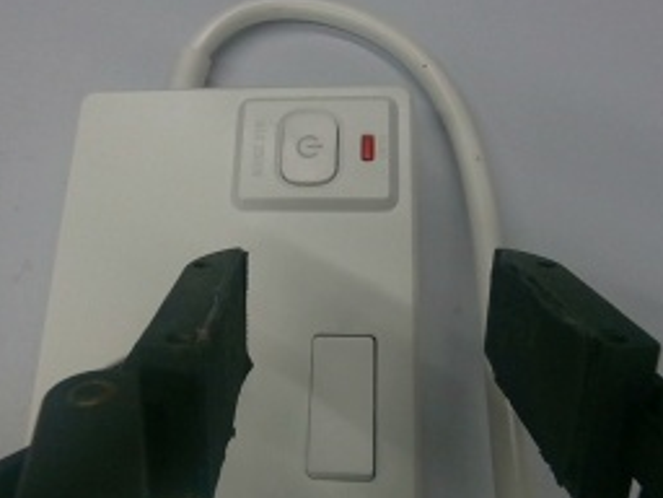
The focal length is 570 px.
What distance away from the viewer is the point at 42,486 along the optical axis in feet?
0.17

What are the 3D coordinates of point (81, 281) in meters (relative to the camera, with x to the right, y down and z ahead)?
(-0.058, 0.008, 0.130)

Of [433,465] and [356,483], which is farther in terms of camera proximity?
[433,465]

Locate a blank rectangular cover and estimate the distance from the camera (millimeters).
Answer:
(343, 405), 116 millimeters

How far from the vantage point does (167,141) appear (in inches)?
5.39

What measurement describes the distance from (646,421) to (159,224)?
4.09 inches

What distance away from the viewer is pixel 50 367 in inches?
4.92

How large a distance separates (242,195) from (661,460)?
0.10 meters

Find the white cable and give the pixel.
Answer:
(345,16)

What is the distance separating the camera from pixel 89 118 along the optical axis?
0.14 metres

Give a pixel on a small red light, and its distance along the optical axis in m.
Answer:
[366, 146], 0.131 m

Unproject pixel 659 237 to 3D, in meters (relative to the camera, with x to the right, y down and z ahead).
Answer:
(0.084, -0.003, 0.146)

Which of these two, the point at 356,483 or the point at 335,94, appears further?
the point at 335,94

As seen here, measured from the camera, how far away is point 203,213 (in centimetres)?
13.1

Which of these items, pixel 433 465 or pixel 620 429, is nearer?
pixel 620 429

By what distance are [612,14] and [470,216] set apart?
0.259 feet

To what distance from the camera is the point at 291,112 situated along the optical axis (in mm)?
134

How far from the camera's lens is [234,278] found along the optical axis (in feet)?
0.28

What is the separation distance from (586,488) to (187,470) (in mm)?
51

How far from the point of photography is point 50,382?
124mm
